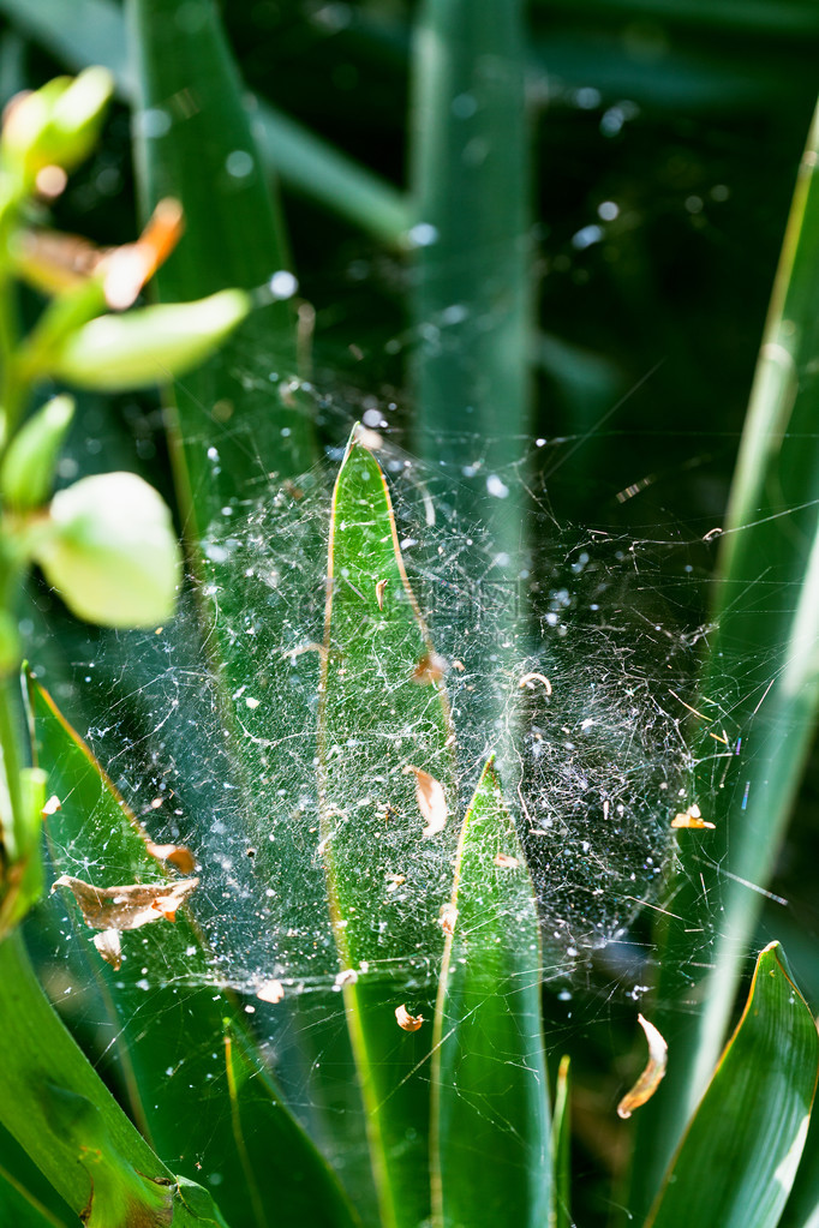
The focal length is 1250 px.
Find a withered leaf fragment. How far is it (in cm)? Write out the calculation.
Position in the image: (127, 902)
Edges: (52, 890), (186, 898)
Size in the image = √((186 - 52)² + (898 - 890)²) = 134 px
Actual size ≈ 2.7 cm
Distance from the camera = focal length × actual size / size in the image = 1250 × 2.7 / 134 = 25.2 cm
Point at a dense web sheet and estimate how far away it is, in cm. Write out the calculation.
Position in the image: (509, 695)
Edges: (49, 983), (712, 547)
Size in the image = √((712 - 49)² + (983 - 547)²) = 794 px
Actual size ≈ 18.2 cm
Distance from the camera = focal length × actual size / size in the image = 1250 × 18.2 / 794 = 28.7 cm
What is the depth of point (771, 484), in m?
0.353
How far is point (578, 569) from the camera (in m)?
0.297
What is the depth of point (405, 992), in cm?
26.7
